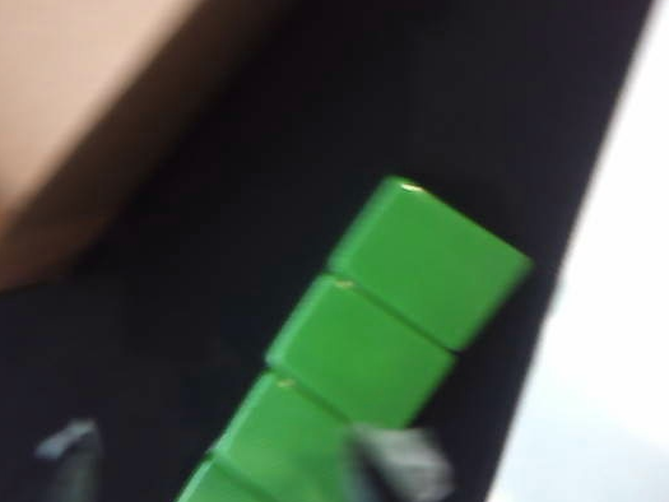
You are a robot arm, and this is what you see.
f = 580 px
Should you shift left or right to be lined up with the brown paper box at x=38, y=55?
I'd say left.
How far past the fingertips, in the pointing direction, is the brown paper box? Roughly is fine.
About 15 cm, forward only.
